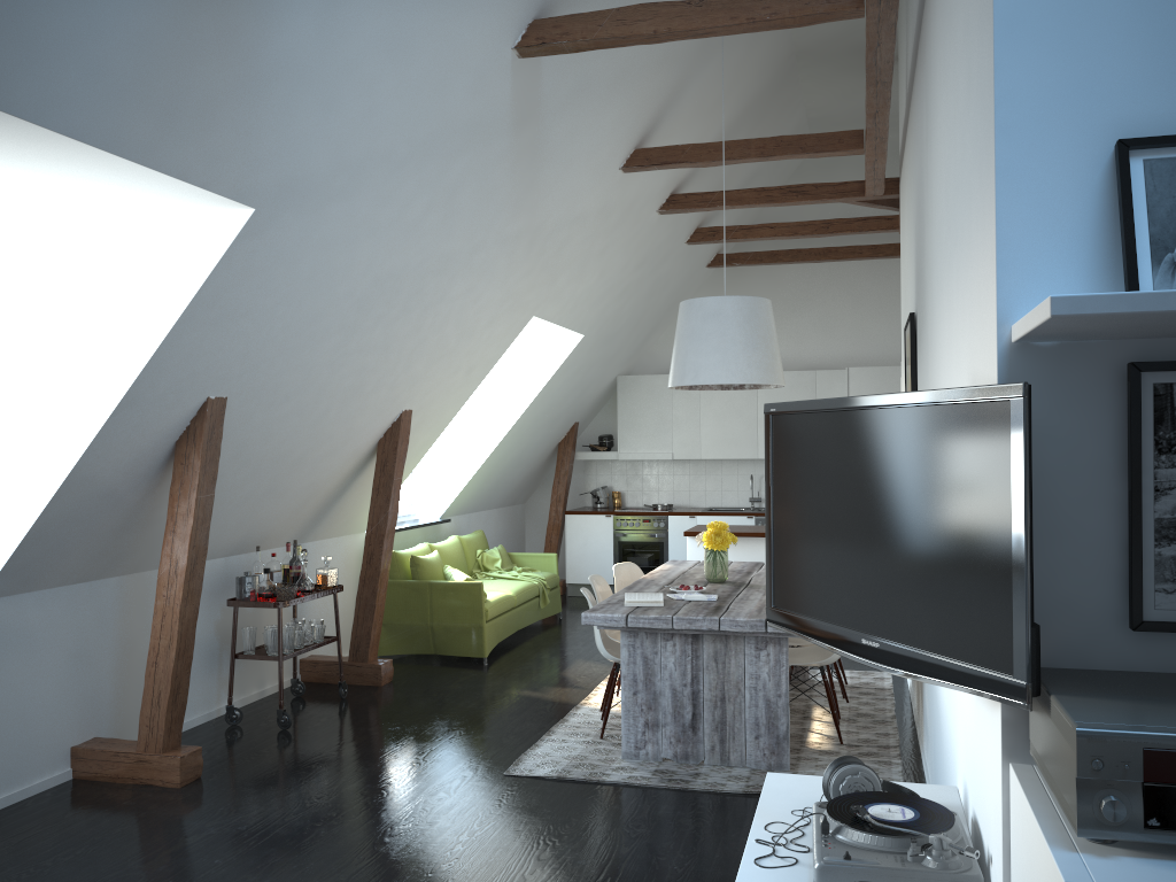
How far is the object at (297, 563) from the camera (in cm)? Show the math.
Opposite edges: (300, 545), (294, 584)
Physical size ≈ 23.9 cm
Size in the image = √((300 - 294)² + (584 - 545)²) = 39 px
Focal length ≈ 1020 px
Distance from the camera = focal length · physical size / size in the image = 1020 · 23.9 / 39 = 625.1 cm
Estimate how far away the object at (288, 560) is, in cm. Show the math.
Opposite edges: (287, 541), (286, 584)
Physical size ≈ 27.2 cm
Size in the image = √((287 - 286)² + (584 - 541)²) = 43 px
Distance from the camera = focal length · physical size / size in the image = 1020 · 27.2 / 43 = 645.2 cm
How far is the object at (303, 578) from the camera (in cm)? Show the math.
Opposite edges: (300, 545), (310, 591)
Physical size ≈ 28.3 cm
Size in the image = √((310 - 300)² + (591 - 545)²) = 47 px
Distance from the camera = focal length · physical size / size in the image = 1020 · 28.3 / 47 = 614.2 cm
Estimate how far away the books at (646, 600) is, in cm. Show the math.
Opposite edges: (624, 599), (664, 599)
Physical size ≈ 20.7 cm
Size in the image = 664 - 624 = 40 px
Distance from the camera = focal length · physical size / size in the image = 1020 · 20.7 / 40 = 527.9 cm
